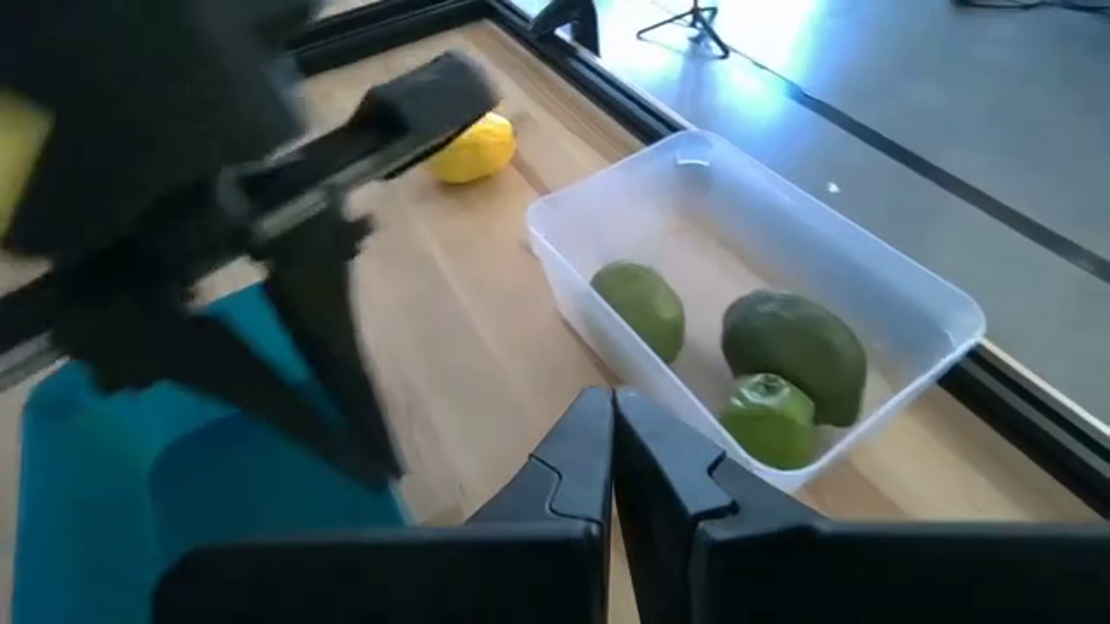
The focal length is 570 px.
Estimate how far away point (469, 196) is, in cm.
40.9
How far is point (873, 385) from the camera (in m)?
0.283
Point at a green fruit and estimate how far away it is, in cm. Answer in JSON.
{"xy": [630, 285], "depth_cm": 28.3}
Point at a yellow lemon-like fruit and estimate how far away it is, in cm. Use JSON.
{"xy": [476, 155], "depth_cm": 39.6}
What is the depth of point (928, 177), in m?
1.659
